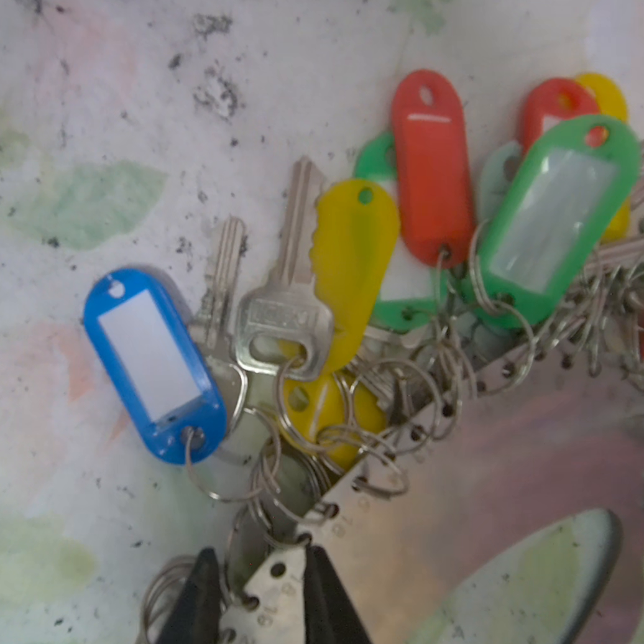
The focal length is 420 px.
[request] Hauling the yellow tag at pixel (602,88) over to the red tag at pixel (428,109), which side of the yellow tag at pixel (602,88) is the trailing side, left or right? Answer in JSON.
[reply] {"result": "right"}
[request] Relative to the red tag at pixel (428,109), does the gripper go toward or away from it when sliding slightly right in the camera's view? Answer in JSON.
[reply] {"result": "toward"}
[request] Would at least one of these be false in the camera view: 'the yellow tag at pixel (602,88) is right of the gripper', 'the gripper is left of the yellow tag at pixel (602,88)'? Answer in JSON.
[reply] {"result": "no"}
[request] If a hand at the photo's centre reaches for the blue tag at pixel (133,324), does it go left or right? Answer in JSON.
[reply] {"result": "left"}
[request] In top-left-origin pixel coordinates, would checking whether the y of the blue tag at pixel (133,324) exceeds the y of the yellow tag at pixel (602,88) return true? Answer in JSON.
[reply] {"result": "yes"}
